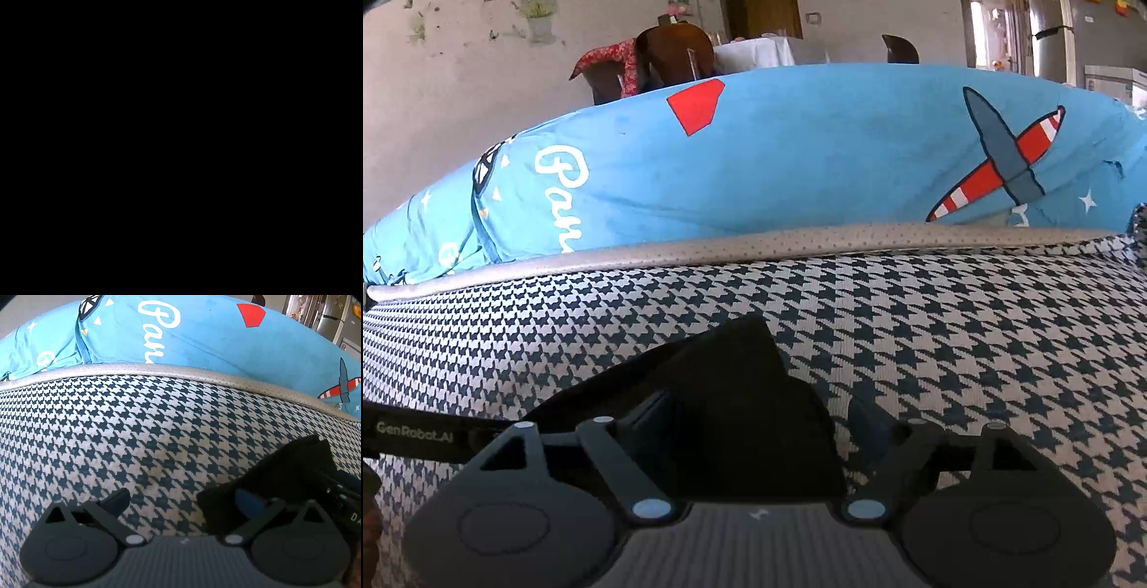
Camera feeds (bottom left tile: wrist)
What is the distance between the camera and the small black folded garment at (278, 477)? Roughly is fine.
15 cm
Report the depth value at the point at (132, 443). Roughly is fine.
19 cm
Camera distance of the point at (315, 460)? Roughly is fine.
15 cm
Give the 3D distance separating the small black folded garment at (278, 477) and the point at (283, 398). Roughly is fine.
21 cm
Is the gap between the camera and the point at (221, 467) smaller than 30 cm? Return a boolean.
true
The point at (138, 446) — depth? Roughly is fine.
19 cm
